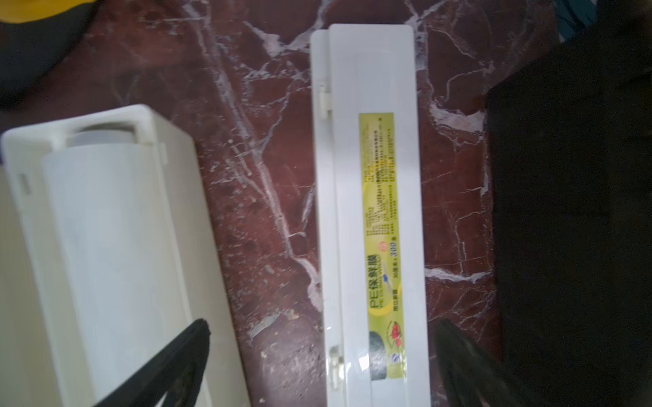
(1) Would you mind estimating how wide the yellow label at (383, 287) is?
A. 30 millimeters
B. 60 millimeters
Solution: A. 30 millimeters
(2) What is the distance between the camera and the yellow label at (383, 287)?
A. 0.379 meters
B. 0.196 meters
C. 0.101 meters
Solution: B. 0.196 meters
